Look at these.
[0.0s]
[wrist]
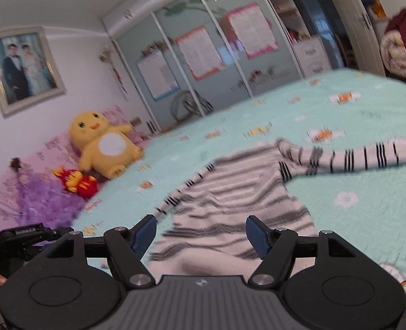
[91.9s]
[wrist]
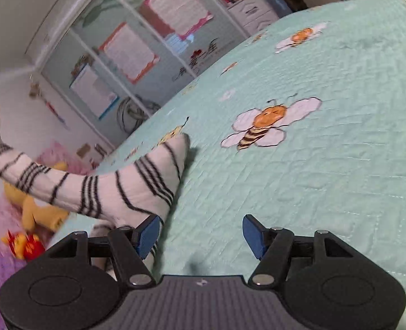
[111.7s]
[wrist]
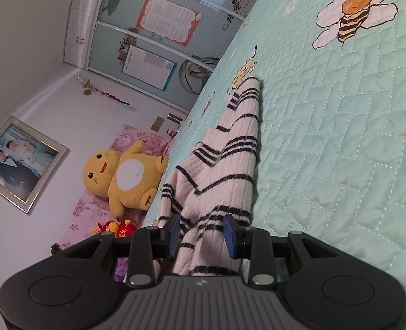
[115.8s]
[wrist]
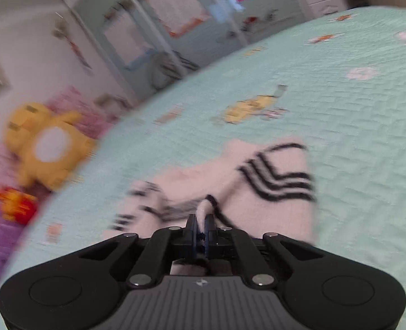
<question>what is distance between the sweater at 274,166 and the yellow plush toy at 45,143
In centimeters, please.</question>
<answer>119 centimetres</answer>
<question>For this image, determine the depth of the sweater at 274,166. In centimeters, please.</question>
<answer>15 centimetres</answer>
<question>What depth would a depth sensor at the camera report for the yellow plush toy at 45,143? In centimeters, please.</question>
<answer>90 centimetres</answer>
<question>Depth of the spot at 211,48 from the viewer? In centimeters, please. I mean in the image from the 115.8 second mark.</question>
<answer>175 centimetres</answer>
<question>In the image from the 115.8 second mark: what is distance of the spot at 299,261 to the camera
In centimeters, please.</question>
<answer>6 centimetres</answer>
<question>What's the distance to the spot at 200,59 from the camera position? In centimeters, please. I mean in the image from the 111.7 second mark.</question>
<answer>205 centimetres</answer>
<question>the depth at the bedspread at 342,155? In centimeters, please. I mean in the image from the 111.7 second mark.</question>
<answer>10 centimetres</answer>
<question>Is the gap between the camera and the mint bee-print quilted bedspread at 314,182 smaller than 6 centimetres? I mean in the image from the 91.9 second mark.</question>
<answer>no</answer>
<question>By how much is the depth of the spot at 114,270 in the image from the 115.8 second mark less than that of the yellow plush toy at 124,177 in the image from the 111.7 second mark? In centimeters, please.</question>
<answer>125 centimetres</answer>
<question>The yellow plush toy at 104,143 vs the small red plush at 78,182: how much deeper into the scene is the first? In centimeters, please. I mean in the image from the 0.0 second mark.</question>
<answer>22 centimetres</answer>
